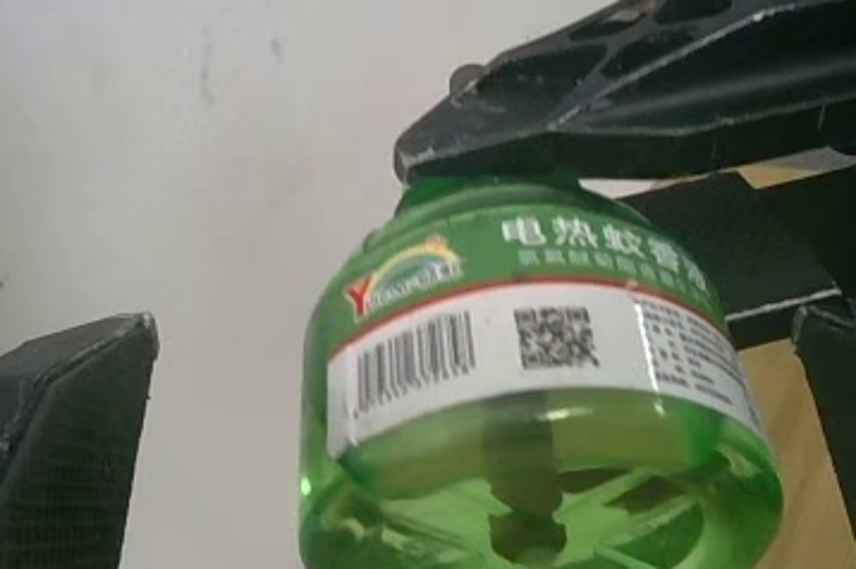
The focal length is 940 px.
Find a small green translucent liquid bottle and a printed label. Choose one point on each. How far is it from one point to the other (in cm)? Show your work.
Small green translucent liquid bottle: pixel (536, 462), depth ≈ 8.6 cm
Printed label: pixel (484, 343), depth ≈ 8.8 cm
Gap across the image ≈ 1.2 cm
Depth gap = 8.8 − 8.6 = 0.2 cm
Straight-line distance = √(gap across the image² + depth gap²) = √(1.2² + 0.2²) = 1.2 cm
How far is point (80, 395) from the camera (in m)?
0.080
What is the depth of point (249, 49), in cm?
31.1
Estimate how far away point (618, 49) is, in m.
0.105
